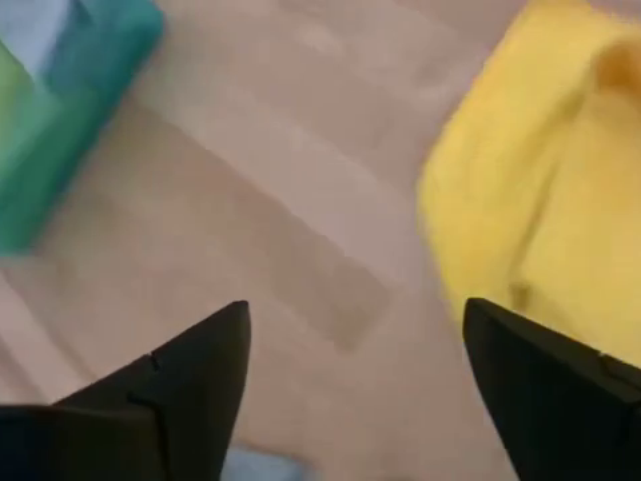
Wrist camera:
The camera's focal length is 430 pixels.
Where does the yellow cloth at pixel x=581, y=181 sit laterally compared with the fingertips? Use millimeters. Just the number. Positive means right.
122
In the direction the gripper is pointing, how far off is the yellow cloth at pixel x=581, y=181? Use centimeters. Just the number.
11.5
